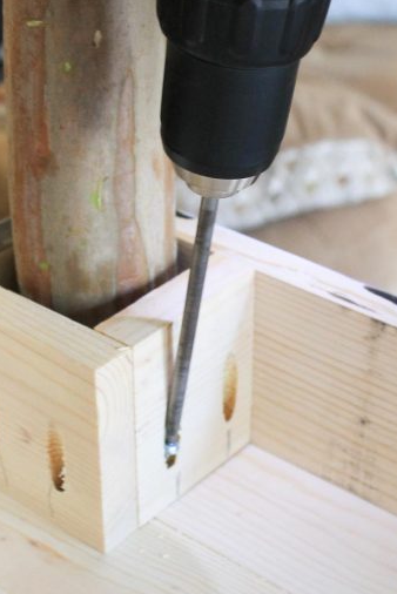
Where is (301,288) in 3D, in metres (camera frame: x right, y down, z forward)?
(0.06, 0.00, 0.57)

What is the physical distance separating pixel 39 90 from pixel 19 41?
0.03 m

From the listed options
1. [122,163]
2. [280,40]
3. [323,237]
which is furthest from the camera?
[323,237]

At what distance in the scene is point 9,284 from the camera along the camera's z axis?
0.61 meters

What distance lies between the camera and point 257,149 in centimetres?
44

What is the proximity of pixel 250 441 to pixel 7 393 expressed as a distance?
0.56ft

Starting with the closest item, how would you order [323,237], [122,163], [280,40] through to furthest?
[280,40] → [122,163] → [323,237]

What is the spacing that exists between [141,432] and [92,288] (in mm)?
88

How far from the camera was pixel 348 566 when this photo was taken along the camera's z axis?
56cm

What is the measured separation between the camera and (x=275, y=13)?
1.31 feet

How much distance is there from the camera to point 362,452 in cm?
59

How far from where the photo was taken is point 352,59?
1.47 metres

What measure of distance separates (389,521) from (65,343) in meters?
0.22

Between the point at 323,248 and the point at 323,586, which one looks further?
the point at 323,248

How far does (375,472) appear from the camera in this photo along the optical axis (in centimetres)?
59

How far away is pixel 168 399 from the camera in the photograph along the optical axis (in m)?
0.56

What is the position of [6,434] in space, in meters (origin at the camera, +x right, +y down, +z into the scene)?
(-0.11, 0.08, 0.57)

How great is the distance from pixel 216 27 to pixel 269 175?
73 centimetres

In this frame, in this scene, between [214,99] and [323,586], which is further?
[323,586]

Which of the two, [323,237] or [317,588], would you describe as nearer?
[317,588]

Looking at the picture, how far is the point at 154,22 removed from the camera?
0.51 m

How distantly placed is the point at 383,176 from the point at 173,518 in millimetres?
671

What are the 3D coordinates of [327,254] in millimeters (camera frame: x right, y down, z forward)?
(143, -47, 1126)
